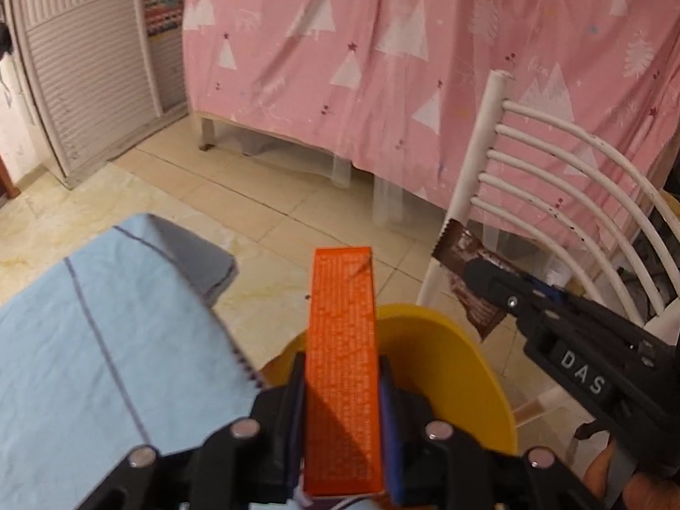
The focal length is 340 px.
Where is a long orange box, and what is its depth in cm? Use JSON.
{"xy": [344, 358], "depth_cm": 10.8}
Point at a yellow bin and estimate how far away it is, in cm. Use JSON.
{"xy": [451, 358], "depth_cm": 35.5}
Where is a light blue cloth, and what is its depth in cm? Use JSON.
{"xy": [60, 358], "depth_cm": 17.5}
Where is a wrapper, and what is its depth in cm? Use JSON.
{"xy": [462, 264], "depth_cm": 18.9}
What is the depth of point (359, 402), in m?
0.099
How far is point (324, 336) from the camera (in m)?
0.112
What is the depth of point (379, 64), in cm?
97.4
